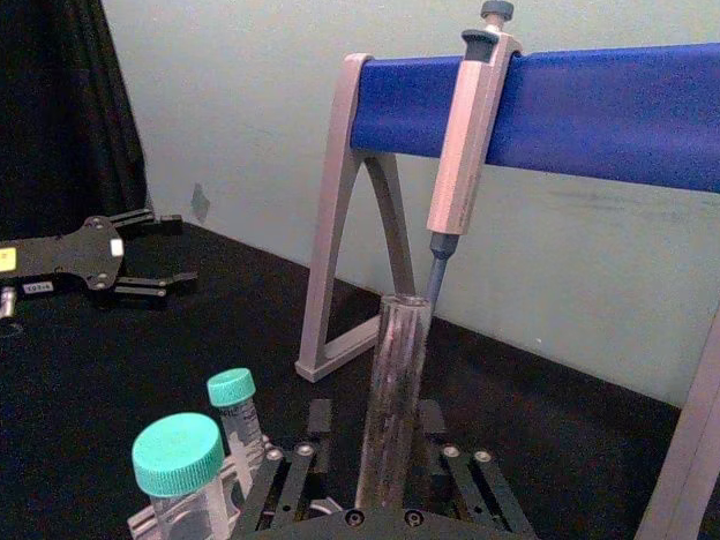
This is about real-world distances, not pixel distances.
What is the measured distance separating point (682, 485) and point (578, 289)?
20.3 centimetres

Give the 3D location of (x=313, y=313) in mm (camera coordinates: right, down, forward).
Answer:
(-42, 39, 407)

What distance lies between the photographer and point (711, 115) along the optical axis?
8.42 inches

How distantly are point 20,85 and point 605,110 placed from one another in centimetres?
95.1

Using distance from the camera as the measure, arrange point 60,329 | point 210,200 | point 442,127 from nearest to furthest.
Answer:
point 442,127 < point 60,329 < point 210,200

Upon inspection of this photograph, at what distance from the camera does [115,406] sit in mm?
385

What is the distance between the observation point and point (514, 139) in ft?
0.910

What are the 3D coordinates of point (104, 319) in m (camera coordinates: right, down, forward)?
(-0.300, 0.058, 0.525)

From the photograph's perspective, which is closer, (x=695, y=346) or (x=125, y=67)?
(x=695, y=346)

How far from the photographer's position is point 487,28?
26.3cm

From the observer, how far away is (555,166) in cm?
26.4

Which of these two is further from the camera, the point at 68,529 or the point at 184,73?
the point at 184,73

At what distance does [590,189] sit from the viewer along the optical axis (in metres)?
0.377

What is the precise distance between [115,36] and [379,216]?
67.5 centimetres

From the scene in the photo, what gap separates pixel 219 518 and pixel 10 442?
255 millimetres

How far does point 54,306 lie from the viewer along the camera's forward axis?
1.810ft

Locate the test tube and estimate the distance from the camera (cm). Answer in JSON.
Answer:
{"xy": [394, 399], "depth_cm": 16.4}

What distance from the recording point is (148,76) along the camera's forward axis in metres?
0.807
